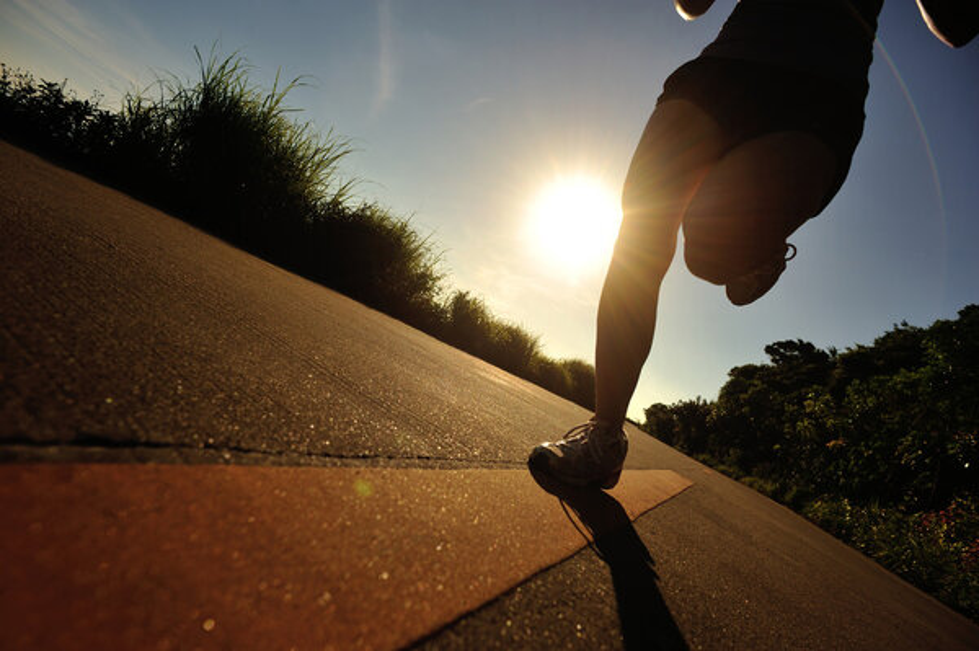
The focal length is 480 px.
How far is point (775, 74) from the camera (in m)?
0.954
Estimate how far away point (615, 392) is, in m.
1.010
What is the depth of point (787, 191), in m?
0.966
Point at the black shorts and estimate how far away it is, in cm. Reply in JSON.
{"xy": [774, 105], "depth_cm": 95.4}
